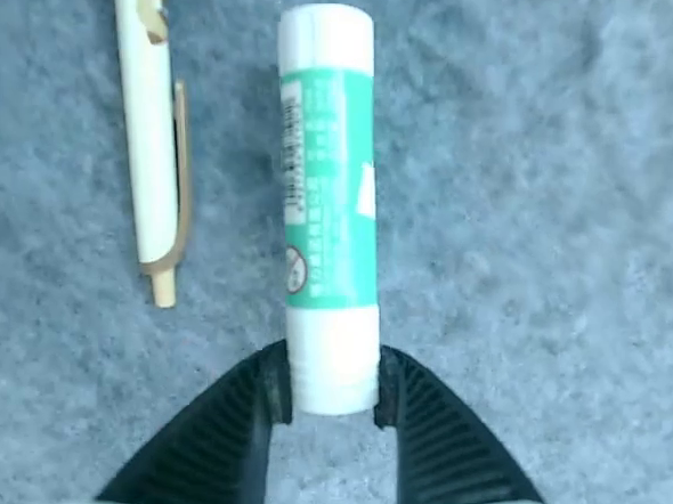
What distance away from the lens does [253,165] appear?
13.4cm

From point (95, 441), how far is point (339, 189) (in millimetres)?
119

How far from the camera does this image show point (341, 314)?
0.356 feet

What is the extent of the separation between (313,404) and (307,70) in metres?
0.070

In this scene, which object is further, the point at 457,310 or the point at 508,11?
the point at 457,310

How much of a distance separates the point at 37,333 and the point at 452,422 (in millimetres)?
121

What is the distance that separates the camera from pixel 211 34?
0.124 metres

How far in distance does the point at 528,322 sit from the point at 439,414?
0.061m

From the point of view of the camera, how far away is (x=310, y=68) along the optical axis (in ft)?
0.332

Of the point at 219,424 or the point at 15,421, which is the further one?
the point at 15,421

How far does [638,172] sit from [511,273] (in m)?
0.041

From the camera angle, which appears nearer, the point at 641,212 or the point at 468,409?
the point at 468,409

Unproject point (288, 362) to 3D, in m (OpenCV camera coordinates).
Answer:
(-0.011, 0.025, 0.117)

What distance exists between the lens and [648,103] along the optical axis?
12.9cm

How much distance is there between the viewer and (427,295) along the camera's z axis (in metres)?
0.145

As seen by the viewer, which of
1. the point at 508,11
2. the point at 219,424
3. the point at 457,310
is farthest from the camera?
the point at 457,310

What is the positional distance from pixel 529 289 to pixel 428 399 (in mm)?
57

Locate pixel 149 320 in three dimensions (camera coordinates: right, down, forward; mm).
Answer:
(-53, 20, 148)

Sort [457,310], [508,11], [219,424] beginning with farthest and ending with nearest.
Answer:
[457,310] → [508,11] → [219,424]

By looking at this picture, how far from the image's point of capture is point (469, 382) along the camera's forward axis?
155mm

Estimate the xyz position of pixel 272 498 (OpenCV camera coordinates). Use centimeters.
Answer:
(-2.1, 8.1, 16.9)

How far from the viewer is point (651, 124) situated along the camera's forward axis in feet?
0.428

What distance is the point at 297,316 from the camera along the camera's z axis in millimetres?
111
